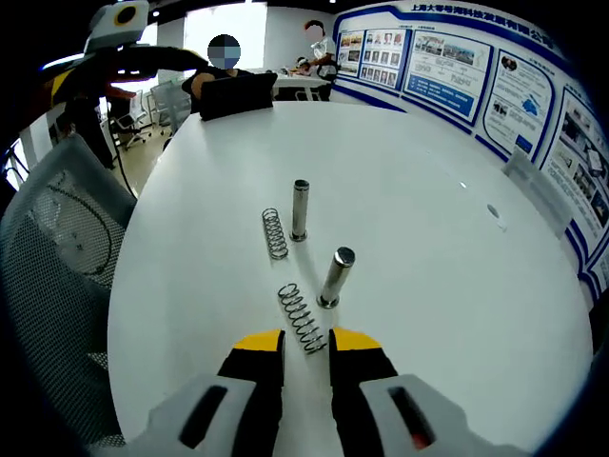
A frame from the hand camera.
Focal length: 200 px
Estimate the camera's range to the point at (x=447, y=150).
47.1cm.

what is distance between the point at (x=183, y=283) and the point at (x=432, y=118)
271.4cm.

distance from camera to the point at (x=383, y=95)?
237.2cm.

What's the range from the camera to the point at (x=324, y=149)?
32.6cm.

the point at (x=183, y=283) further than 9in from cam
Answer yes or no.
No.

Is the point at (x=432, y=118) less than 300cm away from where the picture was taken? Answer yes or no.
Yes.

